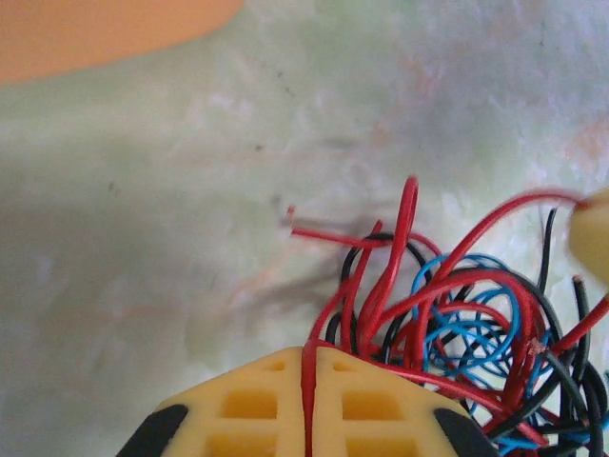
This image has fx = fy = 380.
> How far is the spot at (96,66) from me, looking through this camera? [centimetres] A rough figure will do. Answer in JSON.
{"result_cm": 11}
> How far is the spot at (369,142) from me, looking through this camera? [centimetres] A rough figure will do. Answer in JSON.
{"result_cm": 17}
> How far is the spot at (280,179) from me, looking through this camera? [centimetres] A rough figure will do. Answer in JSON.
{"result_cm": 14}
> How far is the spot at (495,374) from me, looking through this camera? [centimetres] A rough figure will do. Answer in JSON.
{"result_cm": 17}
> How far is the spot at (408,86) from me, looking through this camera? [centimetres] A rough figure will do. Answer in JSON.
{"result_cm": 19}
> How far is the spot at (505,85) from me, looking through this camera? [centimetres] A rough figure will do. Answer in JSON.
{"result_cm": 25}
